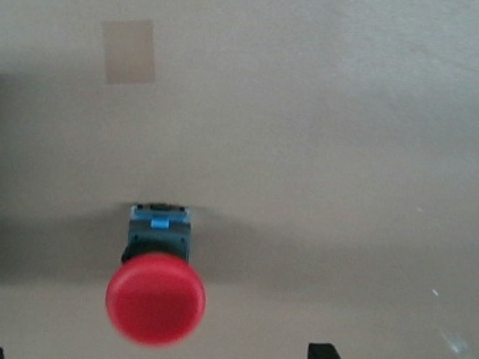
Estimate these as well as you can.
fingertip-to-red cap displacement ... Left: 0 centimetres, up: 1 centimetre, forward: 3 centimetres.
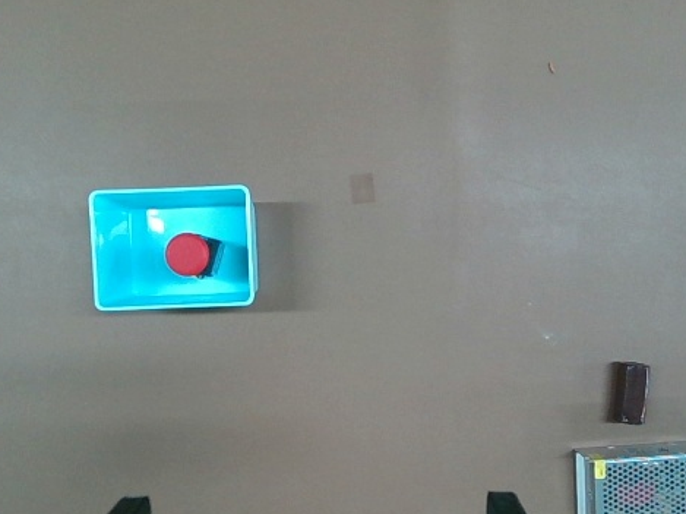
fingertip-to-red cap displacement ... Left: 14 centimetres, up: 7 centimetres, forward: 34 centimetres.
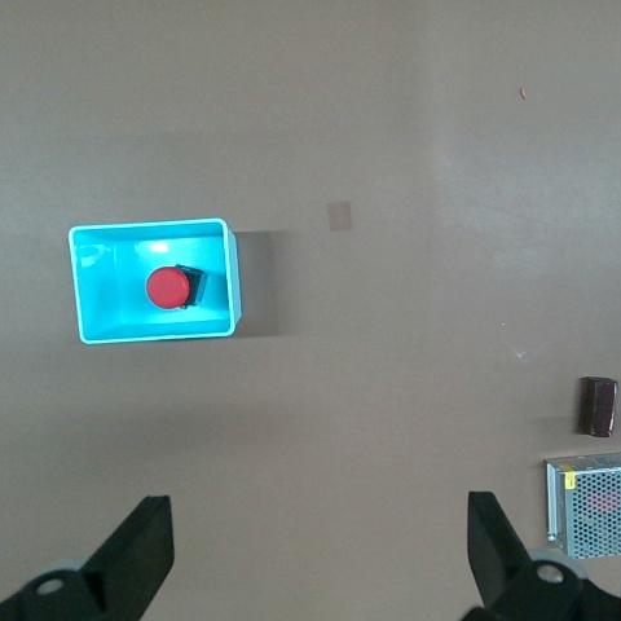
fingertip-to-red button displacement ... Left: 16 centimetres, up: 7 centimetres, forward: 29 centimetres.
